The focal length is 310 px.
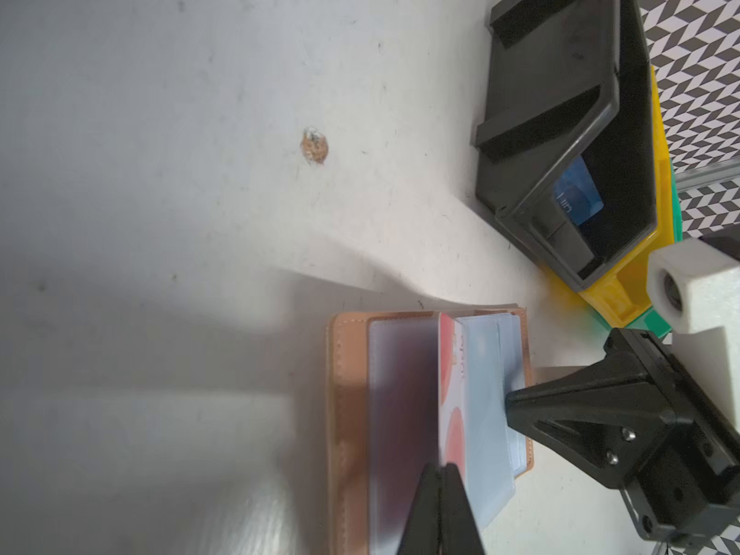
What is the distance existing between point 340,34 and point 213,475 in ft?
0.504

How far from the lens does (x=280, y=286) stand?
4.26 inches

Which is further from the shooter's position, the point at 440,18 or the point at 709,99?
the point at 709,99

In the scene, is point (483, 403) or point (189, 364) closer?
point (189, 364)

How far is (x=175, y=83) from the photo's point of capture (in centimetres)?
9.9

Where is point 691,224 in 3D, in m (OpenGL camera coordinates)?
(0.767, 0.125, -0.631)

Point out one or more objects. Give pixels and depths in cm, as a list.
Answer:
- blue card (576, 197): 19.0 cm
- sleeves (483, 384): 15.7 cm

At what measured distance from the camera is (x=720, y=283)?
0.326 feet

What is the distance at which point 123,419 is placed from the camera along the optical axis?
0.272ft

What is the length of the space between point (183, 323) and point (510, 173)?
0.519 feet

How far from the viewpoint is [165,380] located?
88mm

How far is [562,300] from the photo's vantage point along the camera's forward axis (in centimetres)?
26.4

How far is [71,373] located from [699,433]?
0.759ft

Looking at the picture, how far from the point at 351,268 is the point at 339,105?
0.202ft

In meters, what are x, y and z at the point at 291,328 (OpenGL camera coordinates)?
(-0.025, -0.017, -0.109)

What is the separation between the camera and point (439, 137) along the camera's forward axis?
0.170 metres

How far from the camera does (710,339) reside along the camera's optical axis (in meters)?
0.116

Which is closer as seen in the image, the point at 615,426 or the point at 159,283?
the point at 159,283
